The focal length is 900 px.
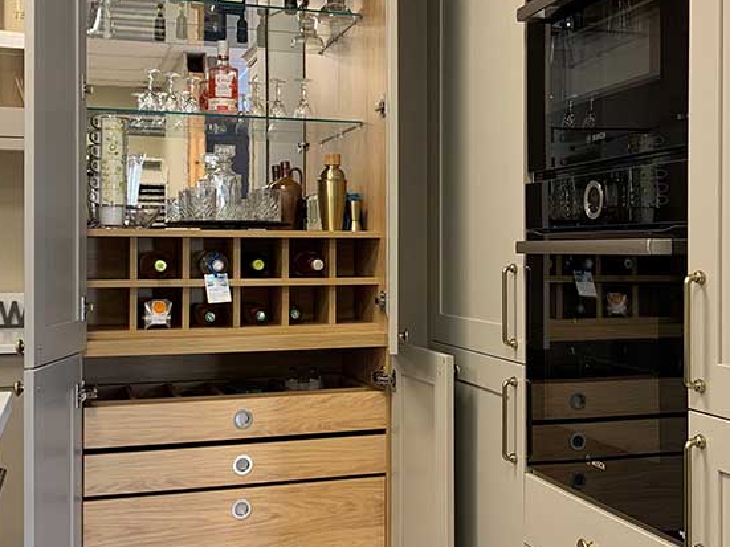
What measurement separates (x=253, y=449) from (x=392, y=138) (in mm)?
845

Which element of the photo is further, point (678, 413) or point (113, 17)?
point (113, 17)

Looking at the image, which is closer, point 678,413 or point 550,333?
point 678,413

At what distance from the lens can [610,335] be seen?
62.1 inches

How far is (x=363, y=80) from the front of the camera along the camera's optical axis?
98.5 inches

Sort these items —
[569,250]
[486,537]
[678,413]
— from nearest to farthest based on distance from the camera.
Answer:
[678,413]
[569,250]
[486,537]

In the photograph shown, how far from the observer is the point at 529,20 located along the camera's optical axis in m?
1.83

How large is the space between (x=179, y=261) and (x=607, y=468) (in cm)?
132

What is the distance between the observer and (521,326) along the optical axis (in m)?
1.88

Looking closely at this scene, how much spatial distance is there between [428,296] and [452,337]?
17cm

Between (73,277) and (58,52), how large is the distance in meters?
0.49

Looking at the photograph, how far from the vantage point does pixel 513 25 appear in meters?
1.91

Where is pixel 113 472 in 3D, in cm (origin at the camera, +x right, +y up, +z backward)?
(-59, -47, -217)

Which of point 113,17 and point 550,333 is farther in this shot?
point 113,17

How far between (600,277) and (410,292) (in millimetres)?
823

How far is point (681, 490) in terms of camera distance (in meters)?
1.36

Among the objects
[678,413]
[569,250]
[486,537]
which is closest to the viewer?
[678,413]

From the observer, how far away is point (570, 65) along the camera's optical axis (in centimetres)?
171

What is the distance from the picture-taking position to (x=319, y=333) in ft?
7.71

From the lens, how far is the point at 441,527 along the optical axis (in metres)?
2.04

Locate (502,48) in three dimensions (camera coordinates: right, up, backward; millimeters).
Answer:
(306, 500, -1965)

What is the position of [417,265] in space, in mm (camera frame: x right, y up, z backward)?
(141, 21, -2371)

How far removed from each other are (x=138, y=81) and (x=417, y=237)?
2.85ft
